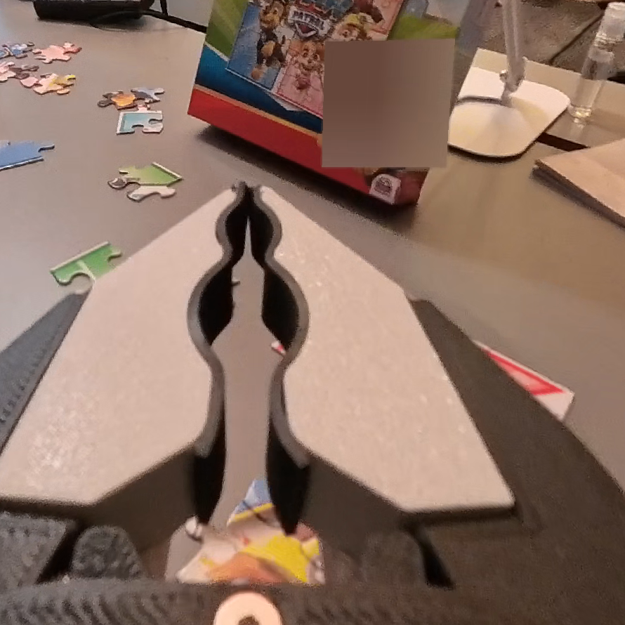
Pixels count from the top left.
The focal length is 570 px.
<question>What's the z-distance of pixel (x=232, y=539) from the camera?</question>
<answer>It's 20.5 centimetres away.</answer>
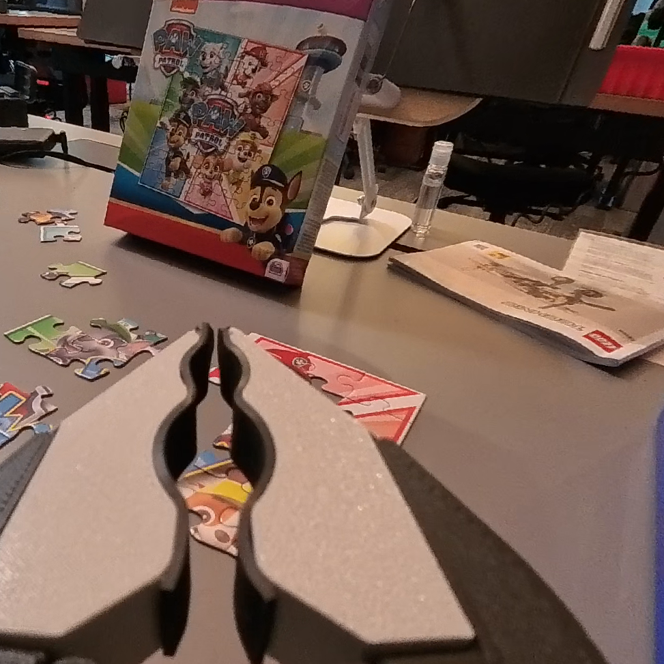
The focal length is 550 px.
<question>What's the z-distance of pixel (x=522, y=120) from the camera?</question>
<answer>It's 182.8 centimetres away.</answer>
